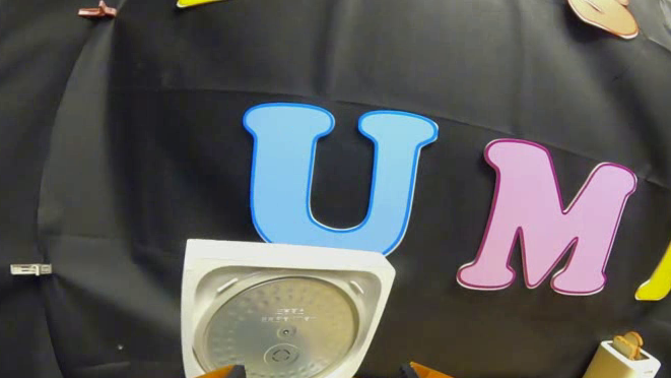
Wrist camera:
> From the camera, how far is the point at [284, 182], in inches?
22.2 inches.
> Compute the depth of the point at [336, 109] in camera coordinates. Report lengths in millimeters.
539 millimeters.
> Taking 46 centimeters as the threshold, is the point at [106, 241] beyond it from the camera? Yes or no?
Yes.
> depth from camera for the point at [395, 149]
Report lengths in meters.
0.523 meters.
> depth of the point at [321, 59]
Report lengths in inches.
21.2 inches.
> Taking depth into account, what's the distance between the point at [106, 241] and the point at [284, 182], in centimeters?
46.9 centimeters.
